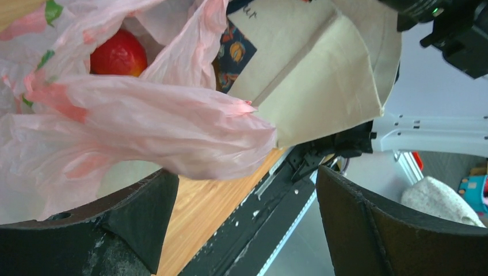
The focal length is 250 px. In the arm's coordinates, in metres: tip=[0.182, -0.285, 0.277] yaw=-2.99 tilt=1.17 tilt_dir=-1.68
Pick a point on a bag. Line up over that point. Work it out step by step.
Bag: pixel (309, 56)
Going straight down, the gripper lands at: (152, 182)
Gap right in the picture ≈ 0.122 m
Gap up in the picture ≈ 0.145 m
Picture right, in the arm's axes = (cos(yaw), sin(yaw)) = (cos(-2.99), sin(-2.99)) = (-0.989, -0.151)
Picture up, in the arm's axes = (-sin(yaw), cos(yaw)) = (0.151, -0.989)
Move = gap right * picture right + gap up * picture up = 0.122 * (-0.989, -0.151) + 0.145 * (0.151, -0.989) = (-0.099, -0.162) m
Goal = tip + move = (0.182, -0.285) + (-0.099, -0.162) = (0.083, -0.447) m
Distance to move = sqrt((-0.099)^2 + (-0.162)^2) = 0.190 m
Lined up to begin with (within 0.02 m)? 0.190 >= 0.02, so no
